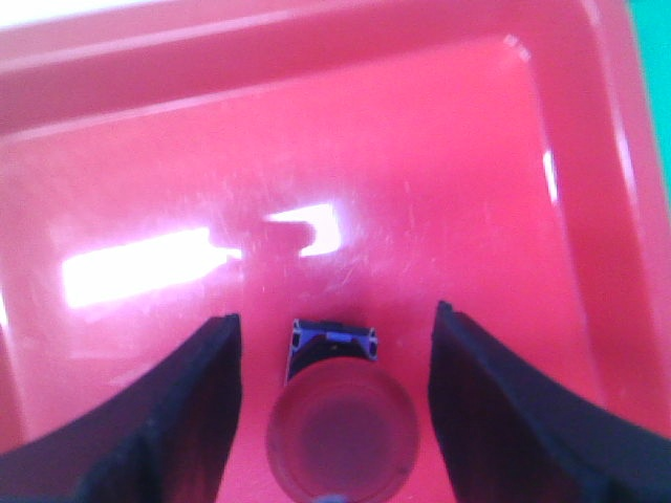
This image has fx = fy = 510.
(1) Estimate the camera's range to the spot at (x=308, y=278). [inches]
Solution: about 7.8in
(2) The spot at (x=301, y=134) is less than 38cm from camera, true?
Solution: yes
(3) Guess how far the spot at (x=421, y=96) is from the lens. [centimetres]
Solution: about 20.5cm
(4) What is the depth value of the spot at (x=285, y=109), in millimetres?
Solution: about 199mm
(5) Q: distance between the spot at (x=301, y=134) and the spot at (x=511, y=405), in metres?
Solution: about 0.145m
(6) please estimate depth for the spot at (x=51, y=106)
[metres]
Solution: about 0.180m
